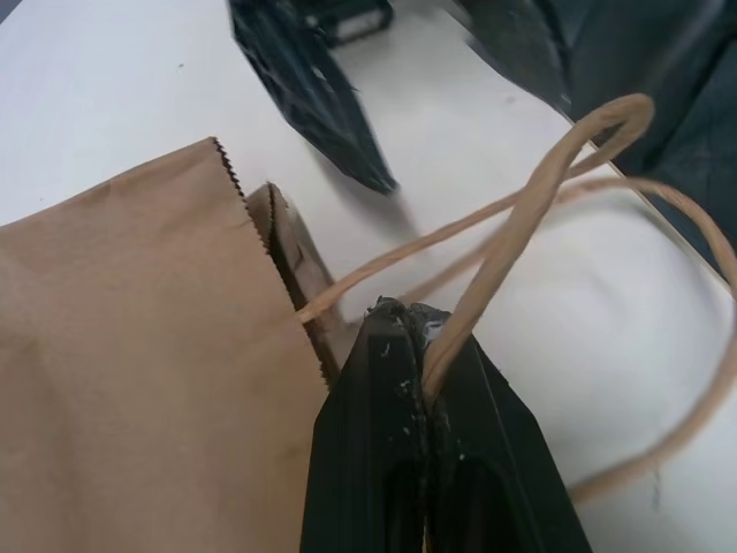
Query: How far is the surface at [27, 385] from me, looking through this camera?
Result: roughly 10.8 cm
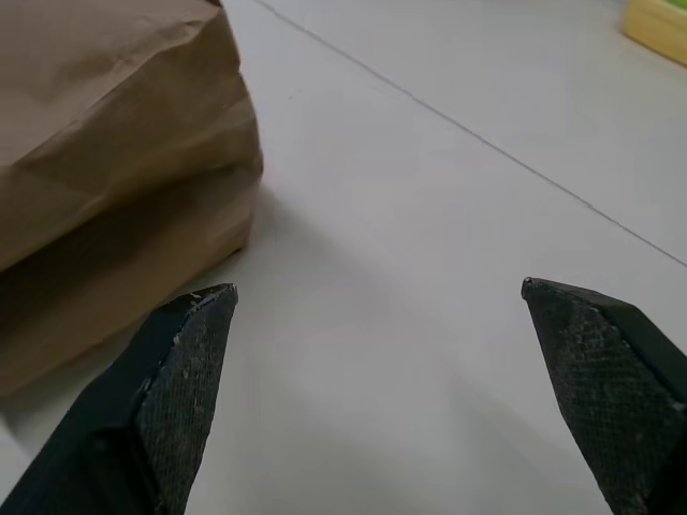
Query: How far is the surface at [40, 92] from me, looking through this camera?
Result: roughly 10.4 cm
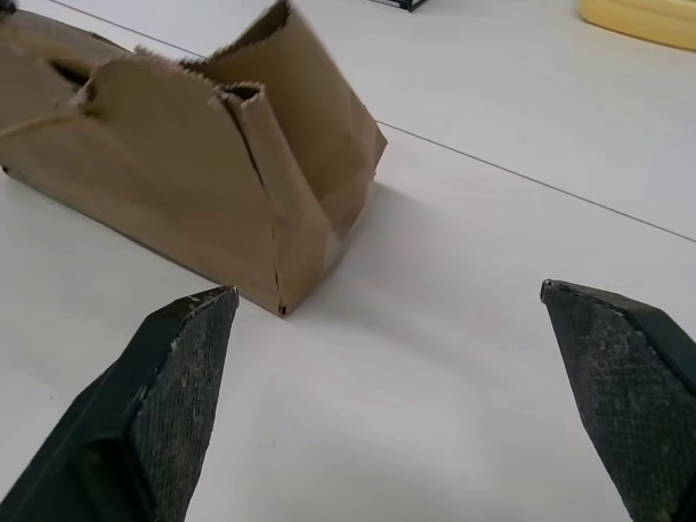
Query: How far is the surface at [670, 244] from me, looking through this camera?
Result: roughly 24.8 cm
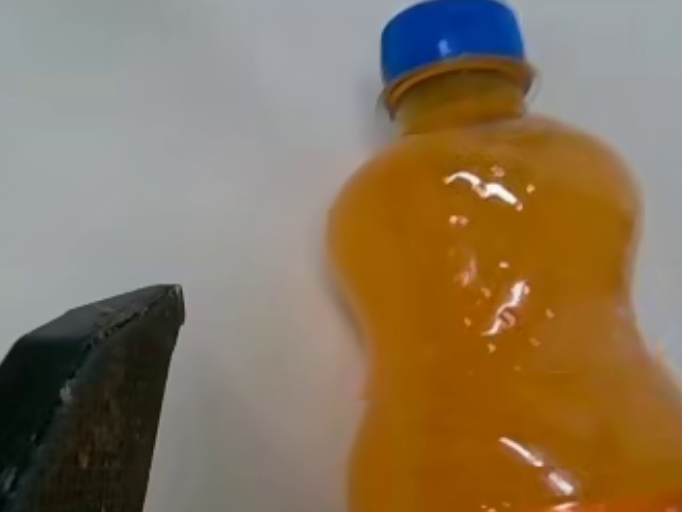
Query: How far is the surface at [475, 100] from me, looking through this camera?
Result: roughly 15.7 cm
